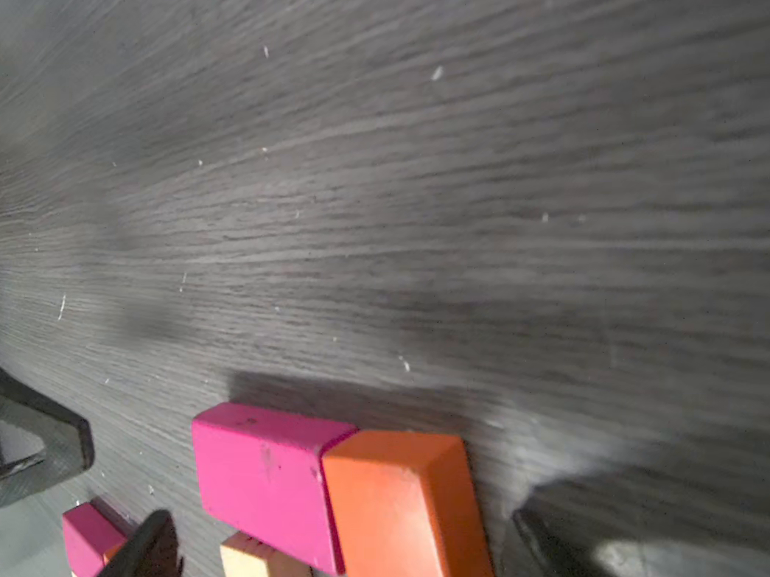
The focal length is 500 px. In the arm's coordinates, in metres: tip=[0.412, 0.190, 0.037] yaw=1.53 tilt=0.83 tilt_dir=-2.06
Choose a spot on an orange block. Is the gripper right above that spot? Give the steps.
Orange block: at (423, 562)
Spot straight below the gripper: (377, 516)
Offset right in the picture ≈ 0.011 m
Offset up in the picture ≈ -0.004 m
Picture right, in the arm's axes = (cos(yaw), sin(yaw)) = (cos(1.53), sin(1.53)) = (0.041, 0.999)
Picture up, in the arm's axes = (-sin(yaw), cos(yaw)) = (-0.999, 0.041)
Move = offset right * picture right + offset up * picture up = 0.011 * (0.041, 0.999) + (-0.004) * (-0.999, 0.041) = (0.004, 0.011) m
Goal = tip + move = (0.412, 0.190) + (0.004, 0.011) = (0.416, 0.201) m
Length of the move = sqrt(0.004^2 + 0.011^2) = 0.012 m
Lined up (within 0.02 m)? 0.012 < 0.02, so yes
